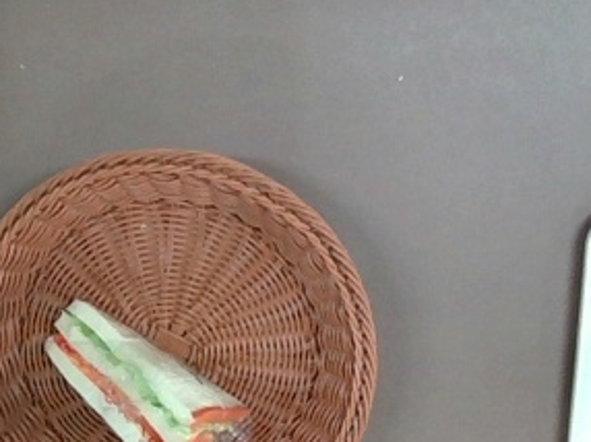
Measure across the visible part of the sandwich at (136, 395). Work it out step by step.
Physical size ≈ 6.1 cm
Edge pixels: (112, 430), (165, 354)
Size in the image = √((165 - 112)² + (430 - 354)²) = 93 px
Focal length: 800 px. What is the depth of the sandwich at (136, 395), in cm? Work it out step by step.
Distance = focal length · physical size / size in the image = 800 · 6.1 / 93 = 52.5 cm
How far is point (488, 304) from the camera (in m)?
0.599
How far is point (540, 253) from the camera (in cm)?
59.1
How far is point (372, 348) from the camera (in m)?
0.547
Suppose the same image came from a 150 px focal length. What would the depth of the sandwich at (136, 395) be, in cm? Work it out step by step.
Distance = focal length · physical size / size in the image = 150 · 6.1 / 93 = 9.8 cm
